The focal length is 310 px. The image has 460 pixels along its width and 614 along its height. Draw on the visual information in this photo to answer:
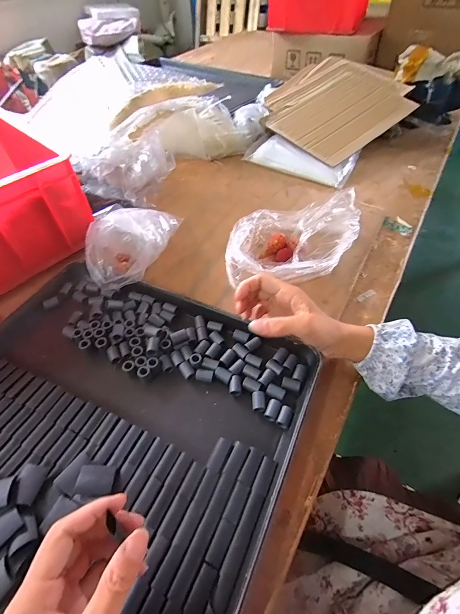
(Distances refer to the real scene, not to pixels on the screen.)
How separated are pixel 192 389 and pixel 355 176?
593mm

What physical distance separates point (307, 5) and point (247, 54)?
44.1 centimetres

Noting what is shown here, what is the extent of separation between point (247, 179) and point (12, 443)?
62.2 centimetres

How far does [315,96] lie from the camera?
85.9 centimetres

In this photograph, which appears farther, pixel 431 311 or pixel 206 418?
pixel 431 311

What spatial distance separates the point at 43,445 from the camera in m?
0.312

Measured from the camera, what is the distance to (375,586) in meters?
0.362

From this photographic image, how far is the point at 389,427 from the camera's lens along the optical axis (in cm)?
103.6

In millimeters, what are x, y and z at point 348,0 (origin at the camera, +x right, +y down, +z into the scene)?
(353, -915, 917)

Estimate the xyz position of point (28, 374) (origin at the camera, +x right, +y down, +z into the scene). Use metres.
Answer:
(-0.240, 0.080, 0.365)

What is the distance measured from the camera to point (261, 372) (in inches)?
14.25

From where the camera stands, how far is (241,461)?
0.299m

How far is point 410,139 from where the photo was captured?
0.795m

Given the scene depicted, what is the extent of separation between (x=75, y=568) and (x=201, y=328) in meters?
0.254

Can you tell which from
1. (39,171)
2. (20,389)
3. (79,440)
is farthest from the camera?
(39,171)

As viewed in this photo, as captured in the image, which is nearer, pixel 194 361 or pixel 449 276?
pixel 194 361

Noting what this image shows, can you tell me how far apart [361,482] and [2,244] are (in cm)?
61.3

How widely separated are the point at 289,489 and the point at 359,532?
19.9 cm

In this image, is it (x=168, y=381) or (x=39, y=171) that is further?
(x=39, y=171)

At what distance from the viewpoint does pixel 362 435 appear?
3.568 ft

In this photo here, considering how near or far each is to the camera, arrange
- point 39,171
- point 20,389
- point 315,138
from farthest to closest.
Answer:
1. point 315,138
2. point 39,171
3. point 20,389

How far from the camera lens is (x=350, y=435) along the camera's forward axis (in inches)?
43.60

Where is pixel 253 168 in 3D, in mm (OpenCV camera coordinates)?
(55, -326, 721)
